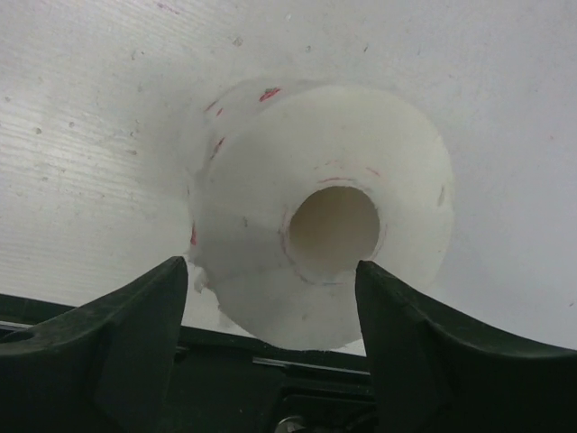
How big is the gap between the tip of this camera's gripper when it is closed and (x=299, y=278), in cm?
1.5

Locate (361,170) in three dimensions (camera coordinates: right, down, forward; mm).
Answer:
(27, -17, 147)

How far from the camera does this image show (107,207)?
23.7 cm

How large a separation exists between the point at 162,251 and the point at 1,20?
5.97 inches

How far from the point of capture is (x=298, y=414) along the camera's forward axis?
1.141 feet

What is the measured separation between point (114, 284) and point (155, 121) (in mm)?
112

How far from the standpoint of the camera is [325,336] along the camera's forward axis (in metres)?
0.170

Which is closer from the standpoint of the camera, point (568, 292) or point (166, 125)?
point (166, 125)

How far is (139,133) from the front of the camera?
227 millimetres

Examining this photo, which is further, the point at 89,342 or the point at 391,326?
the point at 391,326

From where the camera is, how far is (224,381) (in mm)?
312

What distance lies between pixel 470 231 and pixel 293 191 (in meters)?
0.241

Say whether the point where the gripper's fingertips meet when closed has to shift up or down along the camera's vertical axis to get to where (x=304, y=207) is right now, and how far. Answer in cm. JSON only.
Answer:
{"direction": "up", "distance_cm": 2.2}

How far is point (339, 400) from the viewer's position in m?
0.353

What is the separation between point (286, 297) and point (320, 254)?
0.072ft

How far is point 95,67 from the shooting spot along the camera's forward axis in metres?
0.208

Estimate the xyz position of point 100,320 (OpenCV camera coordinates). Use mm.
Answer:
(-40, 22, 82)

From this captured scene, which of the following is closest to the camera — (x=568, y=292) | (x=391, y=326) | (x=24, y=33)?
(x=391, y=326)

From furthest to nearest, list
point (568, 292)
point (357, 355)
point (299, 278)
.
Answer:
point (568, 292), point (357, 355), point (299, 278)

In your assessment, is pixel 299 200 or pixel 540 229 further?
pixel 540 229

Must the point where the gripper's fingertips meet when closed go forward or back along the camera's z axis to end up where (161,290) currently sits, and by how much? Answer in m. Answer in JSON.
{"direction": "back", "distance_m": 0.037}

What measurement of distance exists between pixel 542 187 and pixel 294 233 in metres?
0.284

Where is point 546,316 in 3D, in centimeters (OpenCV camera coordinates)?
(26.3, 10.1, 40.2)

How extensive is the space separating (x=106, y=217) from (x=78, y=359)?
0.629 feet

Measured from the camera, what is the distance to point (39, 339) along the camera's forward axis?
69 millimetres

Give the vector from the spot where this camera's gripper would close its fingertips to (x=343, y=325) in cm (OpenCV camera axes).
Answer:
(3.1, 2.9, 2.2)

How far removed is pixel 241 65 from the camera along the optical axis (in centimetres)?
23.0
